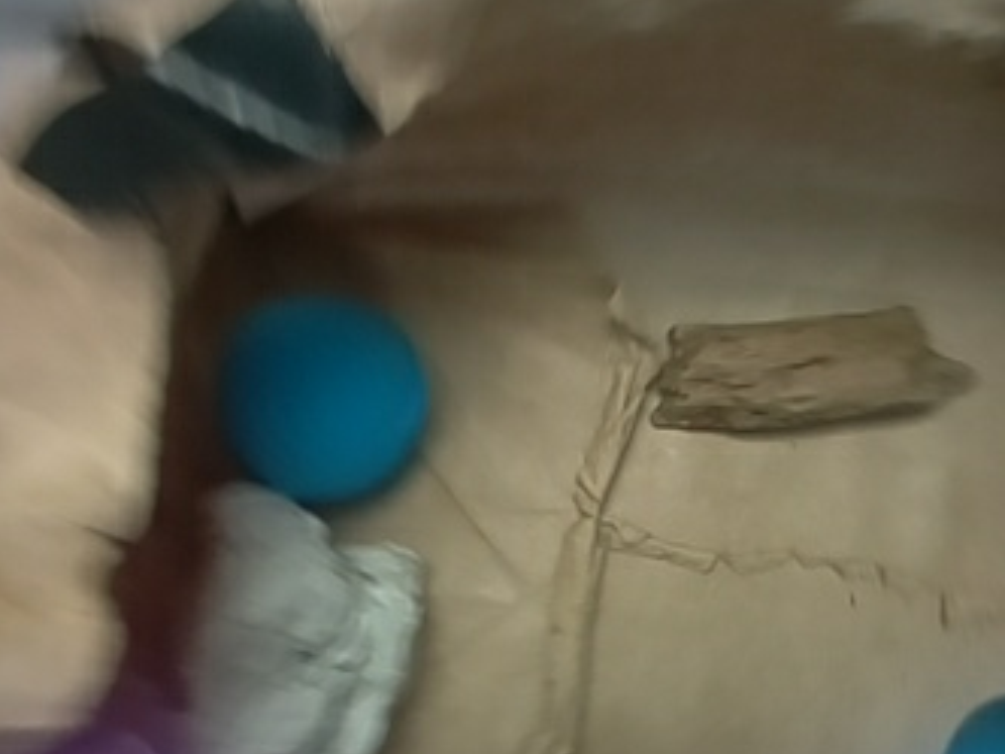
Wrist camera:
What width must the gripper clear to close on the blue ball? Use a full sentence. The width of the blue ball is 3.9 centimetres.
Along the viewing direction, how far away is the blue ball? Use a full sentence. From the lens, the blue ball is about 19.3 centimetres away.
